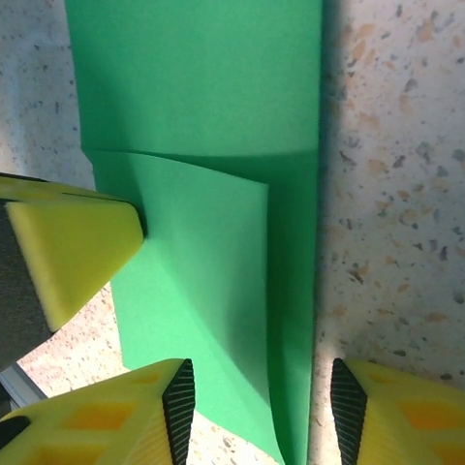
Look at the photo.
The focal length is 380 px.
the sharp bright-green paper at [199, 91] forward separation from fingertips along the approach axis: 3.4 cm
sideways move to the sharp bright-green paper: Left 1.6 cm
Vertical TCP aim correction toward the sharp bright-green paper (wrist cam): Up
